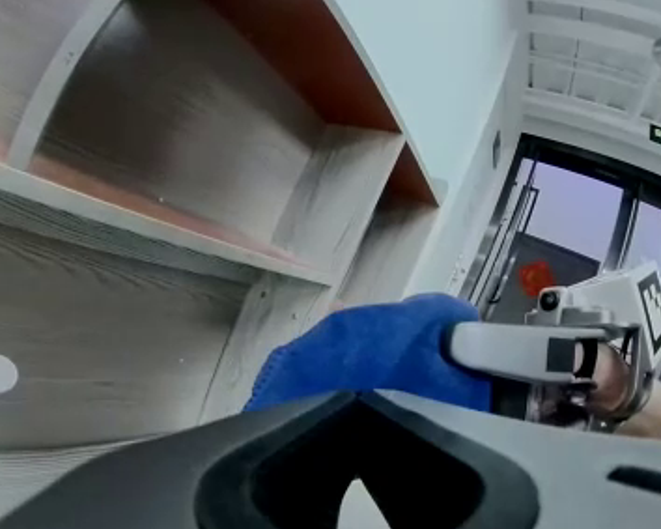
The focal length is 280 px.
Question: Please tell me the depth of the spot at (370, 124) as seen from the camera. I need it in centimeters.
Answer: Approximately 34.7cm.

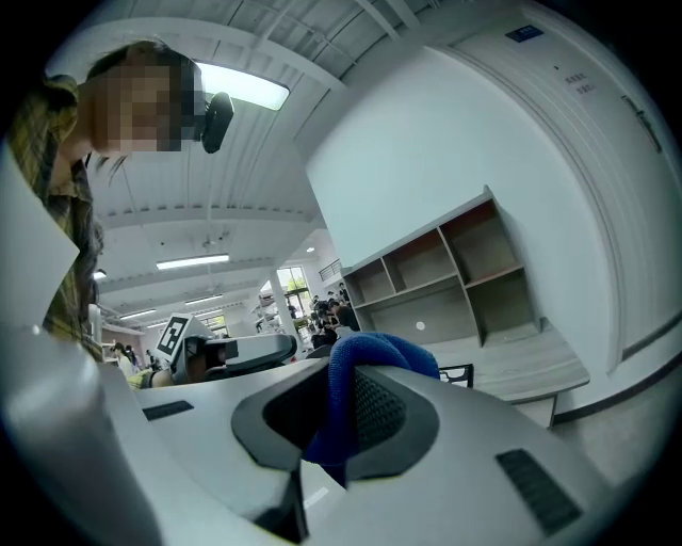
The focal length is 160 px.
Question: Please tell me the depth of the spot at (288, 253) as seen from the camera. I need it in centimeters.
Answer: Approximately 368.2cm.

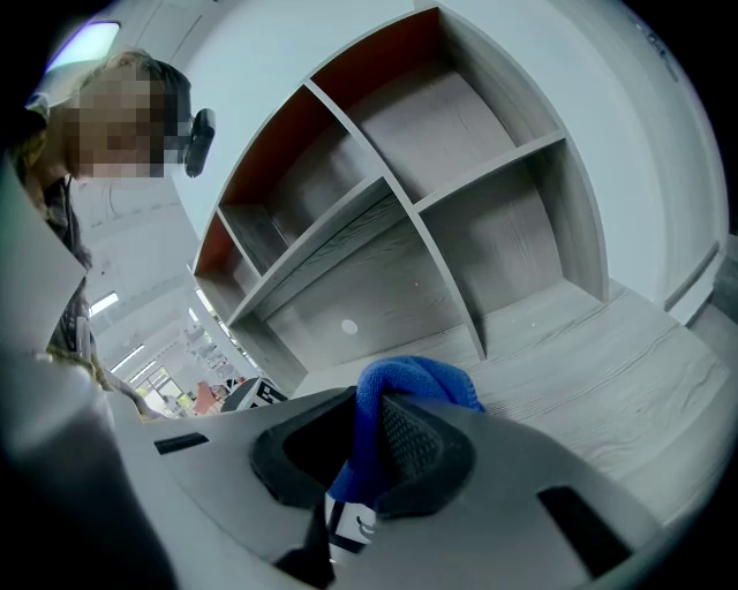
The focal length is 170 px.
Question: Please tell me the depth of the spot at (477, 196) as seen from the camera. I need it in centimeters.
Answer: Approximately 26.7cm.

